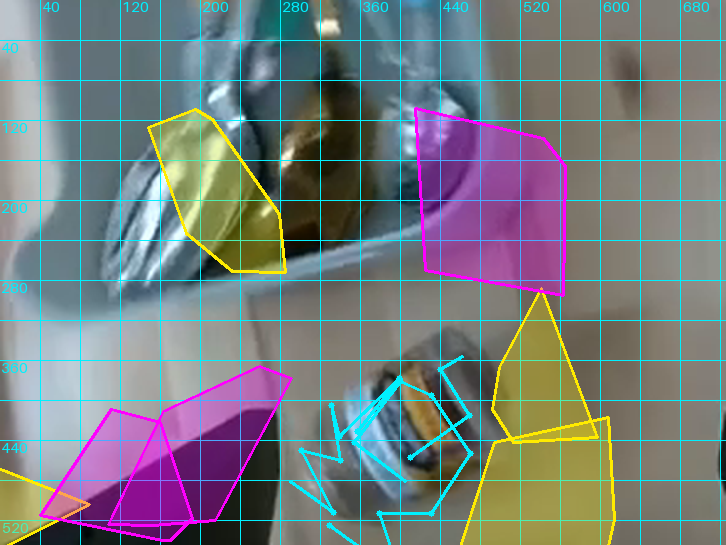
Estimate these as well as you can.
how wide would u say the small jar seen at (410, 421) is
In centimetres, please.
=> 3.7
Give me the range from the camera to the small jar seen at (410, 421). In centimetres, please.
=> 22.0
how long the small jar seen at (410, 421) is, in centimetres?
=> 6.4
